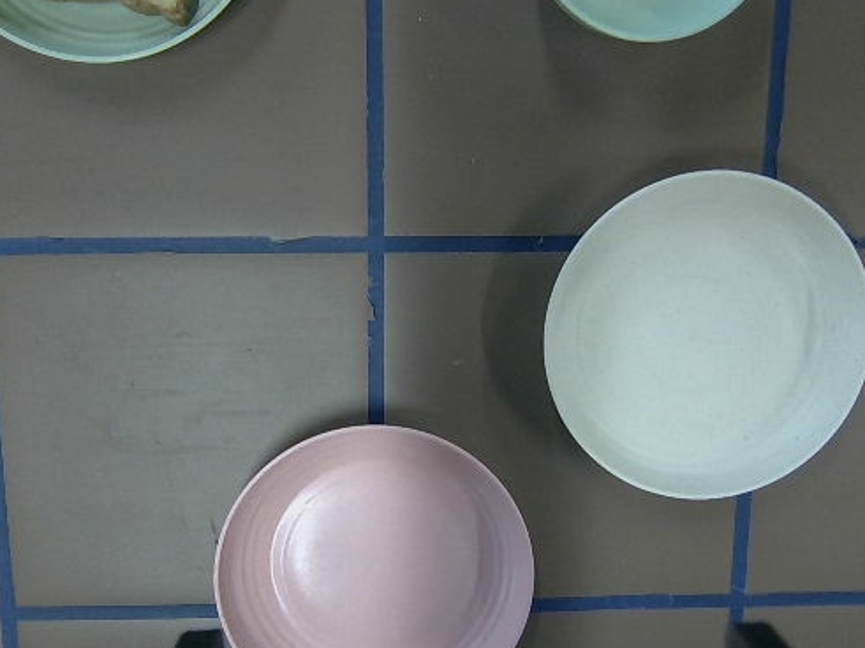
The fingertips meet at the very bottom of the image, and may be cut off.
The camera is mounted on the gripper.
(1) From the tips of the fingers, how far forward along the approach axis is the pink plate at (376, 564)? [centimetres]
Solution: 36.5 centimetres
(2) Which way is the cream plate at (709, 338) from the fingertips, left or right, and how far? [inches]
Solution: Right by 6.9 inches
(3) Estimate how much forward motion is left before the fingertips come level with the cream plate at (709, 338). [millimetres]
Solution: 361 millimetres
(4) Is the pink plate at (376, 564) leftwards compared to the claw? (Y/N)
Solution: Y
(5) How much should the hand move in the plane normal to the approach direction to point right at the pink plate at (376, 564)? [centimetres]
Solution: Left by 3.5 centimetres and down by 12.4 centimetres
